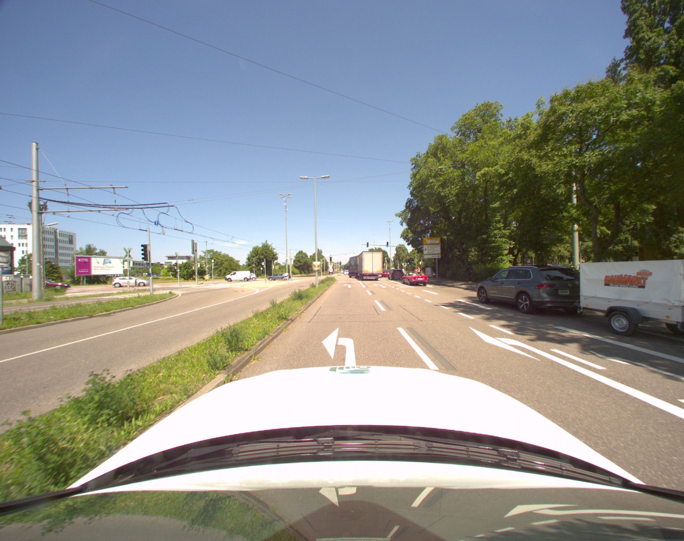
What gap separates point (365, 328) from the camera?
6.65m

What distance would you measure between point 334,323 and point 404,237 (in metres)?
32.8

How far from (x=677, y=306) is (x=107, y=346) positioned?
1171cm

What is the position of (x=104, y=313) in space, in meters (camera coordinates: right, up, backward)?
(-10.28, -1.88, -10.86)

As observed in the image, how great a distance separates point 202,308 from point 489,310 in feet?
39.5

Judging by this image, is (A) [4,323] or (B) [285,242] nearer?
(A) [4,323]

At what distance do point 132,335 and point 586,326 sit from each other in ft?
38.6

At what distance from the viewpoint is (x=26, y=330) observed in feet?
26.5

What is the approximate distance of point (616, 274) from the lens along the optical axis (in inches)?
240

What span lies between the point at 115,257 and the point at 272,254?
117 ft

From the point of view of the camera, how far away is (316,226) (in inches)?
792

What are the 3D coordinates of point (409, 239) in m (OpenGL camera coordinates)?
(9.46, 4.43, -38.65)

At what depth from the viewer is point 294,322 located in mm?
7601

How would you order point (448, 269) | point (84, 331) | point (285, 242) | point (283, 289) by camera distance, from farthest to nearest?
point (285, 242) → point (448, 269) → point (283, 289) → point (84, 331)

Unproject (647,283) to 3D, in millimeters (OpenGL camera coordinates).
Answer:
(6400, -304, -5454)

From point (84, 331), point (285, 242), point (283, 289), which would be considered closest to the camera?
point (84, 331)

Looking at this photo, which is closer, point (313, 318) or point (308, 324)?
point (308, 324)

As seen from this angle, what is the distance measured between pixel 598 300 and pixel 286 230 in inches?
1605

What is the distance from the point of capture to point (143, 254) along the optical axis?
54.8 feet

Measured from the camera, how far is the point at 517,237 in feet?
58.6

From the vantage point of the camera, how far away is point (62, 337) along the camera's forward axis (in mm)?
6754

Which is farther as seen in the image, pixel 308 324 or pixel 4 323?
pixel 4 323

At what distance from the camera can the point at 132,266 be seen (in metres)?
27.0
